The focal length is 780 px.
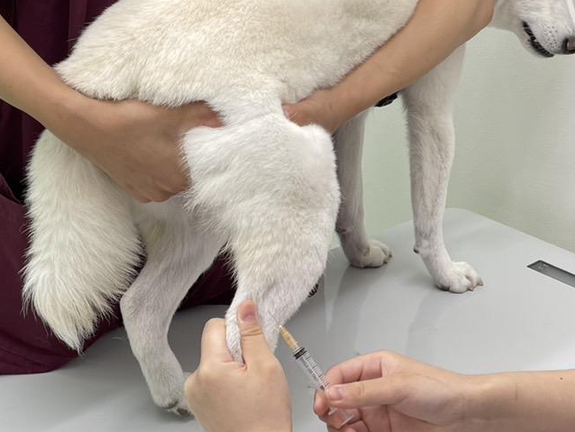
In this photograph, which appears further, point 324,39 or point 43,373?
point 43,373

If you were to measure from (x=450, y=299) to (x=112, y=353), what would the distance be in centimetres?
41

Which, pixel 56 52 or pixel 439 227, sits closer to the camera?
pixel 56 52

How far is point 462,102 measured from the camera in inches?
52.9

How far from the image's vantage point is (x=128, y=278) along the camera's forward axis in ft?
2.50

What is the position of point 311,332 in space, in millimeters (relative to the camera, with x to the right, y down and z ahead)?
(31, 137, 928)

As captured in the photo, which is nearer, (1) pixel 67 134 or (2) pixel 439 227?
(1) pixel 67 134

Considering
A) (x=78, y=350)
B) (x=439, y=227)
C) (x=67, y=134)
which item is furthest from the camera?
(x=439, y=227)

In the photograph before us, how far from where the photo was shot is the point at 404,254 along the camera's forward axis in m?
1.13

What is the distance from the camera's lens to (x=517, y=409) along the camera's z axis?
2.02ft

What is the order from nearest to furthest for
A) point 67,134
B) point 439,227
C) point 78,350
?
point 67,134
point 78,350
point 439,227

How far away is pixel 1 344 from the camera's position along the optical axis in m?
0.88

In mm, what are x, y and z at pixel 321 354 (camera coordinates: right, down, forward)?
(40, 155, 879)

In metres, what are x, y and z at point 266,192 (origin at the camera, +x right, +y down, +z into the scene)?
(-0.02, -0.02, 0.67)

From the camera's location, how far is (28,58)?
0.66m

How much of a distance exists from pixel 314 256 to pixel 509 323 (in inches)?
12.6

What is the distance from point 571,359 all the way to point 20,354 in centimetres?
59

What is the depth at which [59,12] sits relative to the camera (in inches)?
29.8

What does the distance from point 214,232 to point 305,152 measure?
0.13m

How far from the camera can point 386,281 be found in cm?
105

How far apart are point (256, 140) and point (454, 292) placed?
434 mm

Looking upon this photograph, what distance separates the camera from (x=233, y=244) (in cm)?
69

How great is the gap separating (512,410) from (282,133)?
300 mm
